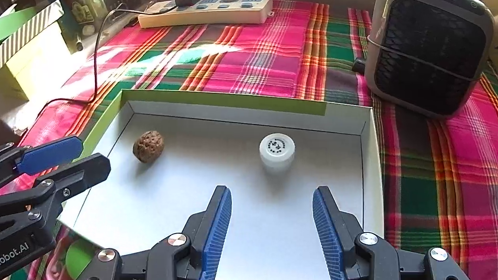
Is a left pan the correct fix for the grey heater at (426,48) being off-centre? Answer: no
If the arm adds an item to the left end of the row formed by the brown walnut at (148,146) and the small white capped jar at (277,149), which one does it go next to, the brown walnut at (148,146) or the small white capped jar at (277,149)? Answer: the brown walnut
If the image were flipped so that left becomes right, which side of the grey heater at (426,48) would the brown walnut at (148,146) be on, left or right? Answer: right
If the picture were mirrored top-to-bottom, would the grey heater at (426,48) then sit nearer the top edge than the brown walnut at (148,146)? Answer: no
